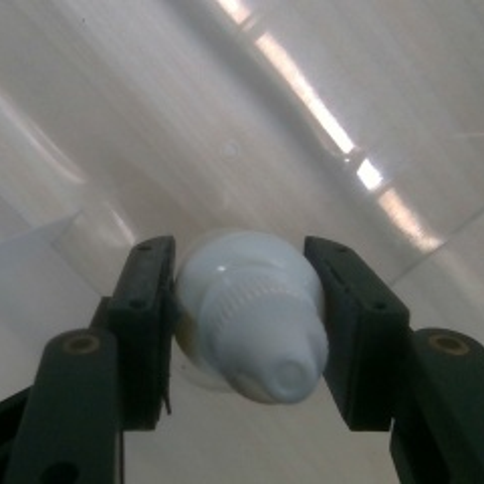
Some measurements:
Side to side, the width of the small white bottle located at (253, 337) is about 0.026 m.
